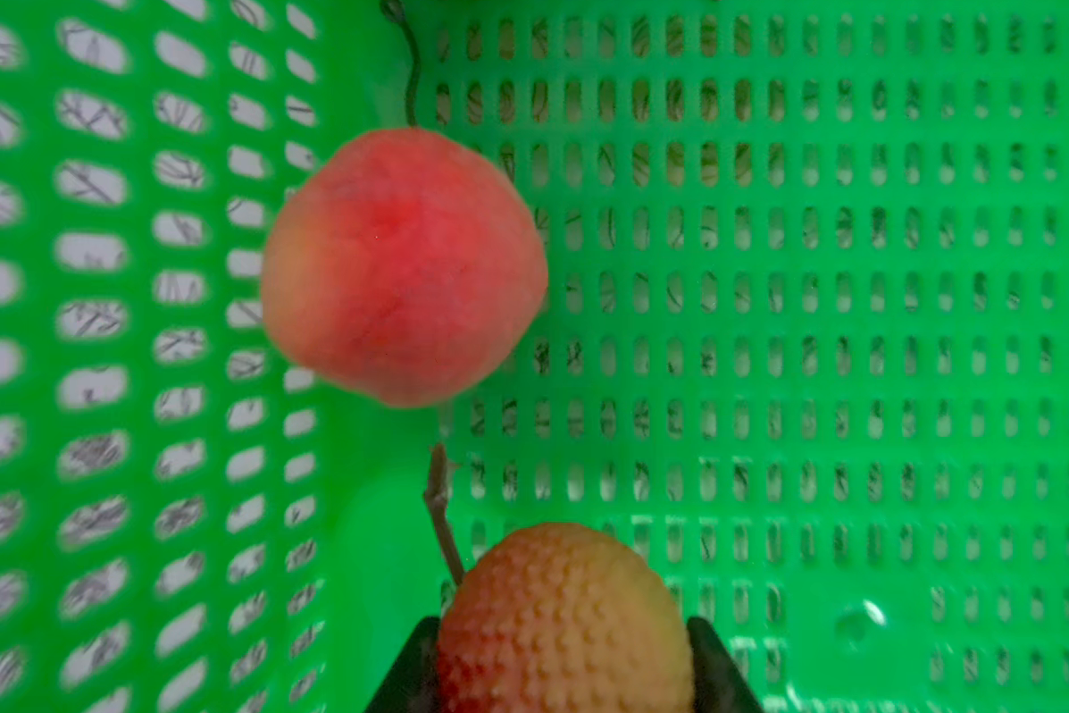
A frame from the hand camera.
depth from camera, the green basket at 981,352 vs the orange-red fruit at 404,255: farther
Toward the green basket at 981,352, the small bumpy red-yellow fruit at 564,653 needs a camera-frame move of 0.082 m to the right, 0.031 m up and 0.043 m forward.
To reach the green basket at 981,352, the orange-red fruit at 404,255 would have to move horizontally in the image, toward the right.
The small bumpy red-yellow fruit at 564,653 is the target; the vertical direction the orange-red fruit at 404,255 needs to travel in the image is down.
